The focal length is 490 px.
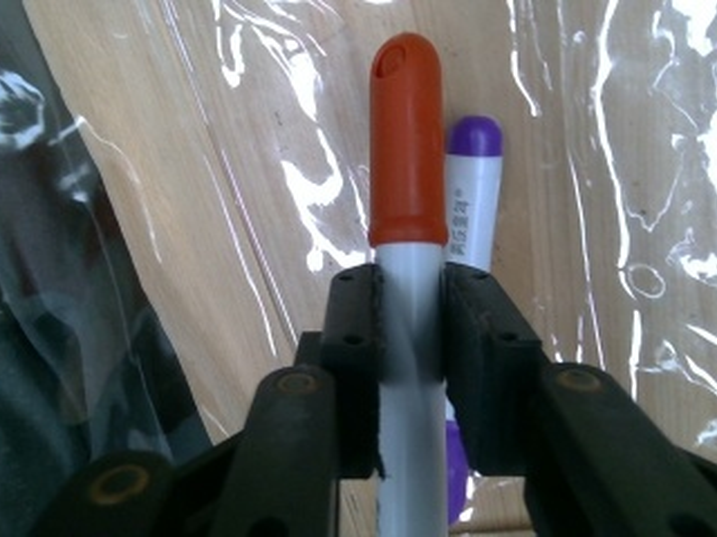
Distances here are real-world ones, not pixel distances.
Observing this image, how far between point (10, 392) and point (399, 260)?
0.590 feet

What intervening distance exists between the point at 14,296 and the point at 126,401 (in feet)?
0.19

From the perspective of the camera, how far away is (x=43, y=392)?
0.642 feet

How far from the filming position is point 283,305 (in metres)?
0.16

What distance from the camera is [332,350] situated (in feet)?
0.24

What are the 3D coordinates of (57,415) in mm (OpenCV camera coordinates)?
(-122, 60, 198)

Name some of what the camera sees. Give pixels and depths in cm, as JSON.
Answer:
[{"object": "orange-capped marker", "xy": [408, 168], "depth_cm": 9.4}, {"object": "purple-capped marker", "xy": [473, 202], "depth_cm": 12.9}]

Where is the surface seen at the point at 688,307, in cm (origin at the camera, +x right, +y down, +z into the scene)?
(9.8, 1.2, 14.2)

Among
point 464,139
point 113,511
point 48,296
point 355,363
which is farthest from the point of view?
point 48,296

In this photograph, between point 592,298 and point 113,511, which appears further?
point 592,298

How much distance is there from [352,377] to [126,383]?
154mm

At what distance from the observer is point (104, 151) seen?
0.15 metres

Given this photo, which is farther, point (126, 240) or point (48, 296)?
point (48, 296)

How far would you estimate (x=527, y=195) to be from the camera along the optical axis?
0.14m

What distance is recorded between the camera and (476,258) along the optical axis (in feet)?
0.43

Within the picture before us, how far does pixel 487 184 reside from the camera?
5.00 inches

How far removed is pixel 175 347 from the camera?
0.18 m

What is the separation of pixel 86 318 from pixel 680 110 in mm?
208
